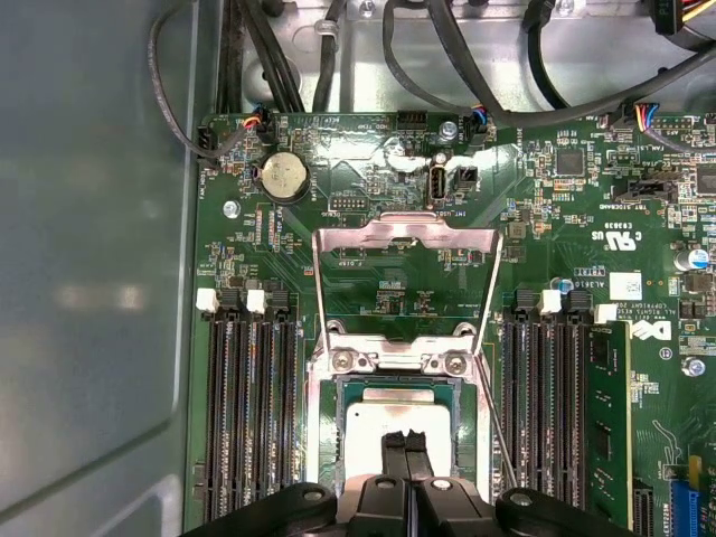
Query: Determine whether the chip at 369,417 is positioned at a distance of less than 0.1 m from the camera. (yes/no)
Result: no
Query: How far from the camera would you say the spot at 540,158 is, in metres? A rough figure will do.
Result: 0.19 m, roughly.
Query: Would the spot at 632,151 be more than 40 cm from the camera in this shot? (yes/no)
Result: no
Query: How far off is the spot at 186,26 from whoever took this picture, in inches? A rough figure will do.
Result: I'd estimate 7 in.
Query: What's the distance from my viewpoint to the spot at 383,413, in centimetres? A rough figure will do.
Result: Maybe 18 cm.
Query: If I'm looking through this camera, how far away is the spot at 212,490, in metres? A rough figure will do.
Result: I'd estimate 0.19 m.
